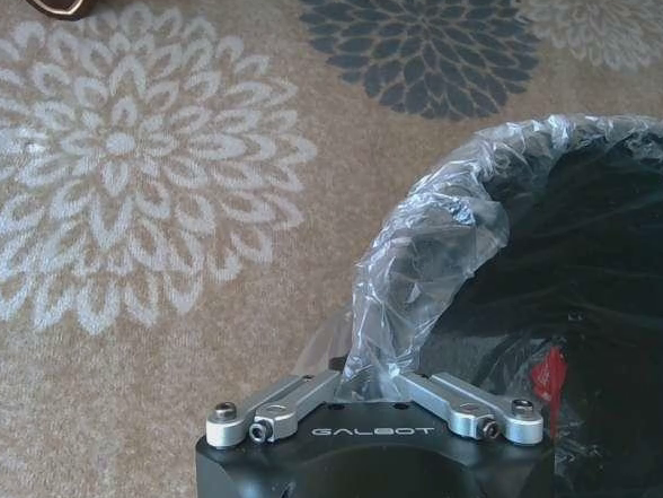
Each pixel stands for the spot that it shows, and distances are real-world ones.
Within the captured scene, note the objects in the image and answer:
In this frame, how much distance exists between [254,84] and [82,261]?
0.302 metres

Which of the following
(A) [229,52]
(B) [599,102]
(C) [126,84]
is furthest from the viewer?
(B) [599,102]

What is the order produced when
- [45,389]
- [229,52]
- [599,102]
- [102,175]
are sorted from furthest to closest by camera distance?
[599,102]
[229,52]
[102,175]
[45,389]

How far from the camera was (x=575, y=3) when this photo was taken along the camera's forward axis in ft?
2.501

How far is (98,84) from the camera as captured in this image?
0.541 metres

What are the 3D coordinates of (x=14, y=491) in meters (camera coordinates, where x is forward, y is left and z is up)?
(0.368, 0.268, -0.205)

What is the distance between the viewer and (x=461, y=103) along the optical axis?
2.062 feet

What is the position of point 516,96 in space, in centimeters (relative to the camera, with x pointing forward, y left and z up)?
(65.2, -27.2, 22.3)

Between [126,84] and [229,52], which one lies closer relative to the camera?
[126,84]

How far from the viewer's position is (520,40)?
2.302ft

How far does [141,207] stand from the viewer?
0.488 m

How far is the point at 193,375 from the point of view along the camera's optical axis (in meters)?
0.429

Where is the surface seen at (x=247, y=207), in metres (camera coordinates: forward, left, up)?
(0.510, 0.096, 0.047)

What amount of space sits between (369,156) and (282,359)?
10.87 inches

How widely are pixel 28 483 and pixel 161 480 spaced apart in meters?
0.108

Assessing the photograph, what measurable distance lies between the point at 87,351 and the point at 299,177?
291 millimetres

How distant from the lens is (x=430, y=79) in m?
0.636

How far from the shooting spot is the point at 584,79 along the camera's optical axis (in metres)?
0.691

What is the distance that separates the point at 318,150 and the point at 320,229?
0.358 ft

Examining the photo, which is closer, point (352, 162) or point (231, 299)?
point (231, 299)

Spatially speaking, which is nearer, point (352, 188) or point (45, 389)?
point (45, 389)

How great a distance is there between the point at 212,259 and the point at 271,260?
2.46 inches

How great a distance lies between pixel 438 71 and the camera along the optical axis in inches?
25.38
